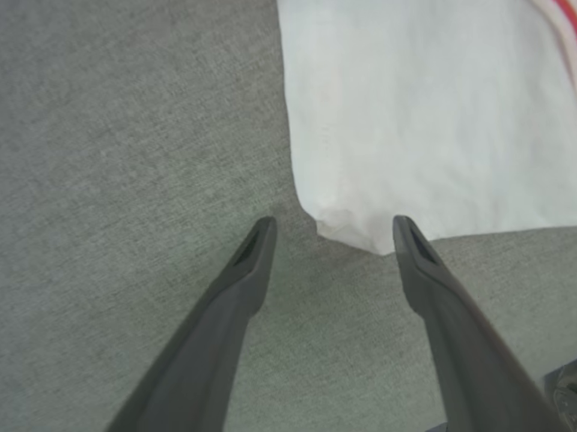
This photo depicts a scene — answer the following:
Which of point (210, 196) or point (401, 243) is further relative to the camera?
point (210, 196)

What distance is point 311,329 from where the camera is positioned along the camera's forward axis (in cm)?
12.8

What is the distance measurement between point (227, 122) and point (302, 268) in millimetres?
63

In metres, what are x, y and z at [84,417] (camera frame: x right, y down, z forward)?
(-0.098, 0.097, 0.149)

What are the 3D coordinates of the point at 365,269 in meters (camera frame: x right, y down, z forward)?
(0.031, 0.022, 0.118)

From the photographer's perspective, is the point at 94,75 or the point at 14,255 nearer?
the point at 94,75

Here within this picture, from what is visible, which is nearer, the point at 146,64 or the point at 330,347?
the point at 146,64

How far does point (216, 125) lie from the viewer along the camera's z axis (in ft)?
0.349

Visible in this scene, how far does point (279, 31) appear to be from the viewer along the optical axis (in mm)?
97

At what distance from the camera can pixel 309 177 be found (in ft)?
0.353

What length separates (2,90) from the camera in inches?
4.37

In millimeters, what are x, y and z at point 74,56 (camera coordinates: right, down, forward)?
(-74, -56, 105)

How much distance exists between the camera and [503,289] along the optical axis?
11.9 cm

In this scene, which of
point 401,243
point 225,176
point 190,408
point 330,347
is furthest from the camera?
point 330,347

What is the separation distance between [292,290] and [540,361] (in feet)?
0.442

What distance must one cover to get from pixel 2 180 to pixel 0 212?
0.013m

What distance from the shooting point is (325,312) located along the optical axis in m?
0.125

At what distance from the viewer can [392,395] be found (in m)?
0.141

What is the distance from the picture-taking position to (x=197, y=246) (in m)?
0.119

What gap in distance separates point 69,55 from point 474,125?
0.478 feet

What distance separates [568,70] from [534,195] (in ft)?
0.155

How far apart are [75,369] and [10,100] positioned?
0.115 metres

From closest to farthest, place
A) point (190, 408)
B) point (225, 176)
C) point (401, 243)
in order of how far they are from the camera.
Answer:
point (190, 408) < point (401, 243) < point (225, 176)
